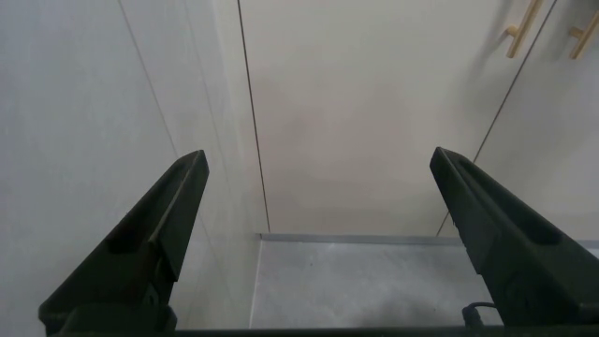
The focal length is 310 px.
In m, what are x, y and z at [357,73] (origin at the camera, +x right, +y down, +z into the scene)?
(0.084, -0.141, 0.436)

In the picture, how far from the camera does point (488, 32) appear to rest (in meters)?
0.399

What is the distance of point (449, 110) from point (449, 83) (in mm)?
50

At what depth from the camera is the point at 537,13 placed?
0.387m

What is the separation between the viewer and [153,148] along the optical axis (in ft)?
0.797

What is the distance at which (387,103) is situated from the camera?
1.546ft

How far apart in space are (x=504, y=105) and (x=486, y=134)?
0.188 feet

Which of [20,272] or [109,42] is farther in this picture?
[109,42]

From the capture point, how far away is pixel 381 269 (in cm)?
78.0

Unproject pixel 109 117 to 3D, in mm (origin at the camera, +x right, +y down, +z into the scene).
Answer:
(-120, -34, 190)

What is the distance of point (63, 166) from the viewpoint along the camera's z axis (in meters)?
0.157

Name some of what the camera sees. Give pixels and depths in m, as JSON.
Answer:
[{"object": "grey floor", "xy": [356, 280], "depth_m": 0.759}, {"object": "cupboard door", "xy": [356, 122], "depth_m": 0.493}]

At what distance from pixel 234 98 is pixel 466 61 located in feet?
1.108

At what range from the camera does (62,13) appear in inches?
6.04

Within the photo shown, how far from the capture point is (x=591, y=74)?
438 millimetres

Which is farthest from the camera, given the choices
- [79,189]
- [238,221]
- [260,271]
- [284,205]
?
[260,271]

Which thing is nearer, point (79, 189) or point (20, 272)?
point (20, 272)

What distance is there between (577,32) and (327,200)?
0.454 meters
